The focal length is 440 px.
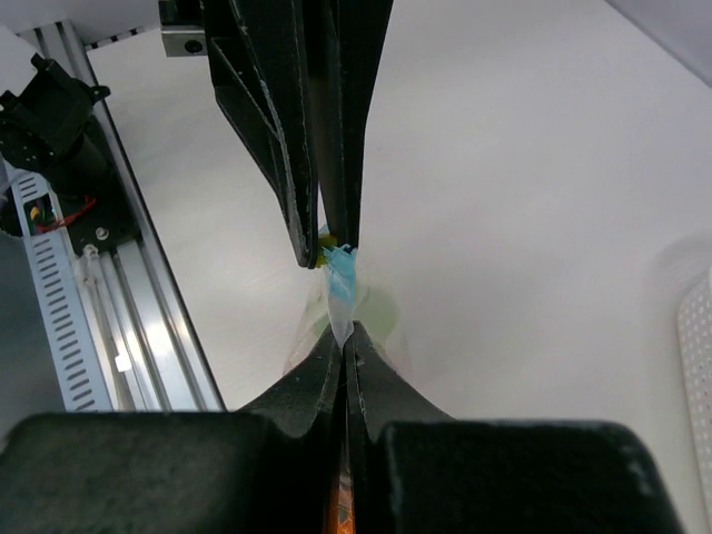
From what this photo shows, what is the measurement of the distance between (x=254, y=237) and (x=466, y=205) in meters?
0.238

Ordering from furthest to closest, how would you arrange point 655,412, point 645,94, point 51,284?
point 645,94, point 51,284, point 655,412

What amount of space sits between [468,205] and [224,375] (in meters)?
0.315

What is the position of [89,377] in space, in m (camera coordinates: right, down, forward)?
(-0.257, 0.103, 0.416)

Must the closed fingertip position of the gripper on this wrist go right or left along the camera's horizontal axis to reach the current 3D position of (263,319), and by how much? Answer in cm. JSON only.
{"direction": "left", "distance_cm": 8.9}

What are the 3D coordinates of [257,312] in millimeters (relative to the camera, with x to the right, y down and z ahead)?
(-99, 42, 441)

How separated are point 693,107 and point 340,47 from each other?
0.627 m

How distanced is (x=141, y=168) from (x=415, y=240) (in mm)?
338

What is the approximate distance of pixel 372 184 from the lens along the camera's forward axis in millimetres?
503

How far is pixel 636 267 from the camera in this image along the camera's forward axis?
0.453 meters

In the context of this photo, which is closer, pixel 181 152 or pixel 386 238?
pixel 386 238

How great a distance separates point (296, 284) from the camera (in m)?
0.452

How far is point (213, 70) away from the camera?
0.502 feet

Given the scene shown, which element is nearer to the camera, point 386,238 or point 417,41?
point 386,238

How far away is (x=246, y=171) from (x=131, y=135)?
16.3 cm

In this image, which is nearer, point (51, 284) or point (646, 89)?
point (51, 284)

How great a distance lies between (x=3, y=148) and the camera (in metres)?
0.392

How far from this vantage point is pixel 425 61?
1.918 ft

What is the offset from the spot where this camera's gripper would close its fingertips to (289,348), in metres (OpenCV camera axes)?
(-0.060, 0.056, 0.275)

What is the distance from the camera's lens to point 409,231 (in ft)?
1.559

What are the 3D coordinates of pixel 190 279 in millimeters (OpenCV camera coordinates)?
(-174, 9, 457)

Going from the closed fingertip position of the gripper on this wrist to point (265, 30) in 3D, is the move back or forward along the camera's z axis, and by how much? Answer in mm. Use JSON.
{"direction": "back", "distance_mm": 40}

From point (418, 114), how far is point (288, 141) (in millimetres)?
466

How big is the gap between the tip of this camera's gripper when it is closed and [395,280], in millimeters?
306

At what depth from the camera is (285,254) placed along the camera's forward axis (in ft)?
1.533

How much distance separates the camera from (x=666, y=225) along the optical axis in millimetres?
474

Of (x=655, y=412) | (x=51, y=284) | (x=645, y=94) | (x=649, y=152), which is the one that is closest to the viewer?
(x=655, y=412)
